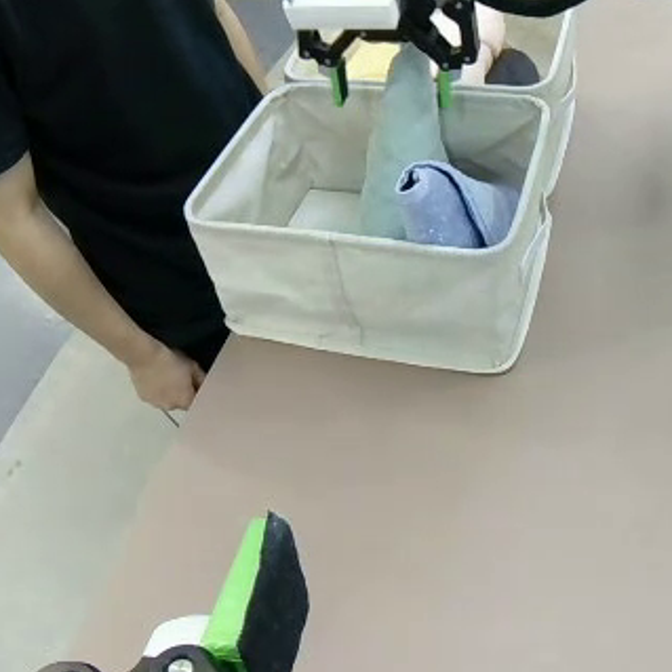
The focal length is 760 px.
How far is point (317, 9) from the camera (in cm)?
48.5
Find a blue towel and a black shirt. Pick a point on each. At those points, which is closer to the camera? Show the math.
Blue towel: pixel (453, 209), depth ≈ 56.3 cm
Black shirt: pixel (60, 38), depth ≈ 63.2 cm
Comparison: 56.3 < 63.2
Closer: blue towel
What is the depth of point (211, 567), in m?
0.548
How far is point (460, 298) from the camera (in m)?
0.582
